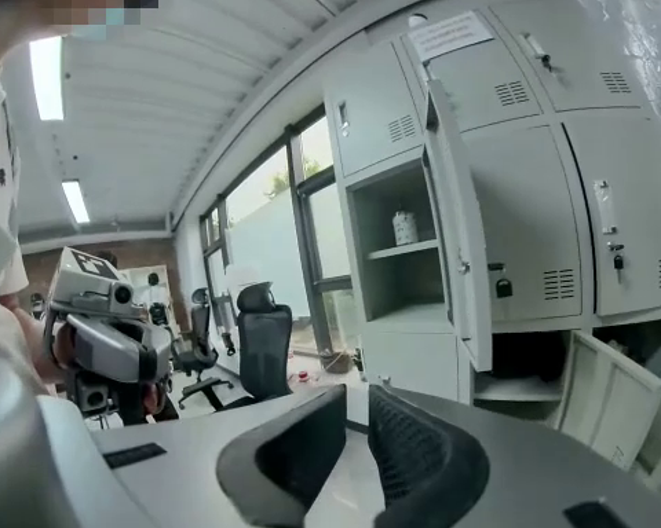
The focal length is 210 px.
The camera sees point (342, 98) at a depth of 2.0 ft.
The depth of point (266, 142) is 6.8 ft.
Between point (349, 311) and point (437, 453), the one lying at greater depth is point (349, 311).
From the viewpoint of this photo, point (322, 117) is 5.5 ft away.
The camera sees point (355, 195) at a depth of 2.1 ft.
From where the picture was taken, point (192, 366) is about 6.4 ft away.
